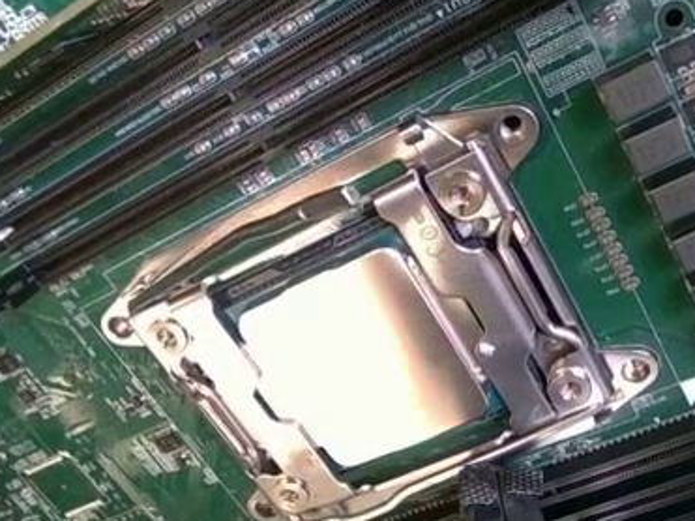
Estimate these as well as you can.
Give the depth of the surface at [336, 178] relative to the camera. In inches, please.
Answer: Approximately 5.5 in.
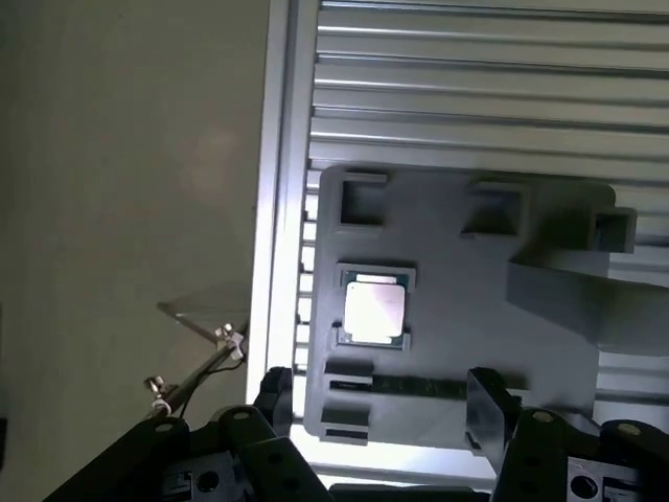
Give the depth of the surface at [91, 47] relative to the camera. In inches, please.
Answer: Approximately 47.3 in.
